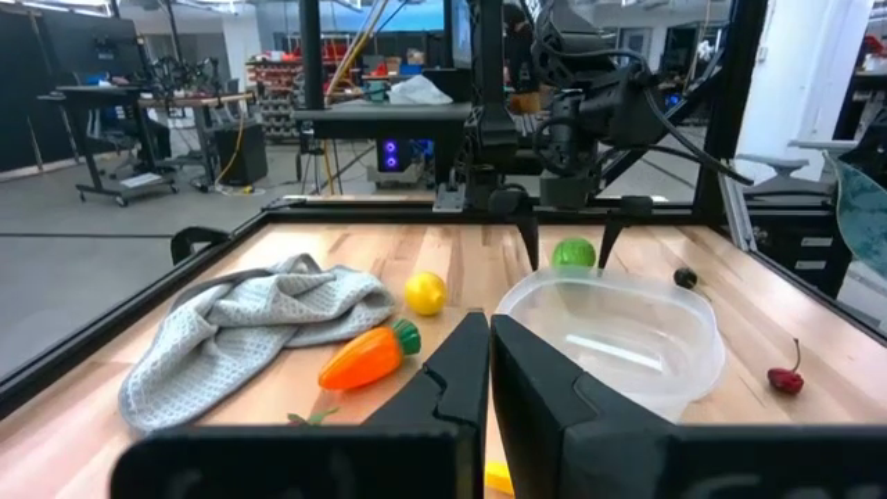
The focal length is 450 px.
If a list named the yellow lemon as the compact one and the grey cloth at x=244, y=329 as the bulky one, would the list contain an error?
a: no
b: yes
a

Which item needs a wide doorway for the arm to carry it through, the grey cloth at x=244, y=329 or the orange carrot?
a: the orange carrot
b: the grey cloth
b

